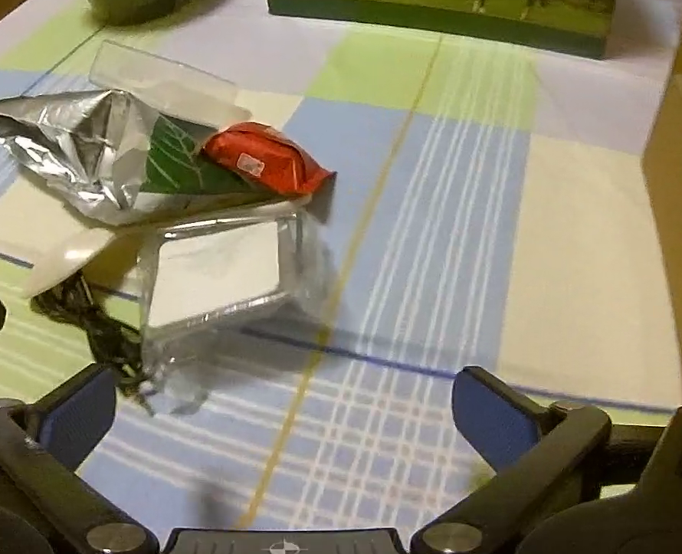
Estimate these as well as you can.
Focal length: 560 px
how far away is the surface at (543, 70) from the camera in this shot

Approximately 37.7 cm.

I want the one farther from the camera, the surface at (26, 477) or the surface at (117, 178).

The surface at (117, 178).

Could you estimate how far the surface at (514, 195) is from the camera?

Approximately 29.7 cm.

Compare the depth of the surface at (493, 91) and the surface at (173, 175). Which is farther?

The surface at (493, 91).

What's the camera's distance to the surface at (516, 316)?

Approximately 24.9 cm.

